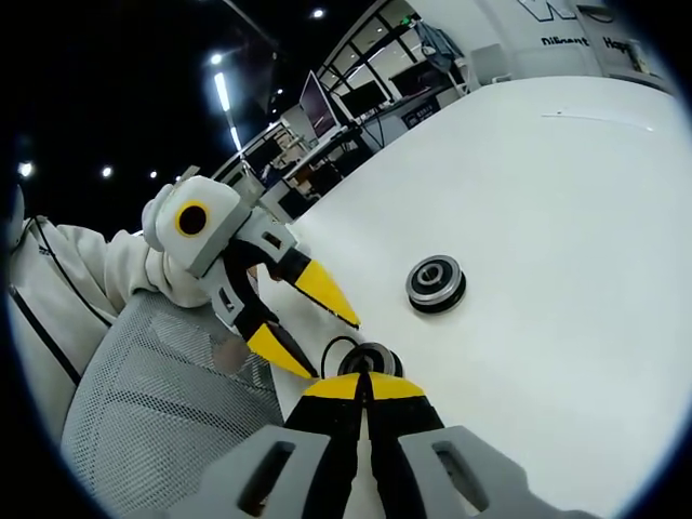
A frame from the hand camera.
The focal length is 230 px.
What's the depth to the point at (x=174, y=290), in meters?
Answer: About 0.236 meters from the camera.
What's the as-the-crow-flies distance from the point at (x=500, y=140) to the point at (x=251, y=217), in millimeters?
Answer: approx 360 millimeters
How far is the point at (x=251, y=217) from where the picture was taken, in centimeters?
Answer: It's 17.6 centimeters away.
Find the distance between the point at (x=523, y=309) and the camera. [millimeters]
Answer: I'd estimate 111 millimeters.
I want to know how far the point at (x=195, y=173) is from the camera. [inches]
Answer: 159.2 inches or so.
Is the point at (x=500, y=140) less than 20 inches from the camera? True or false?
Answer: True
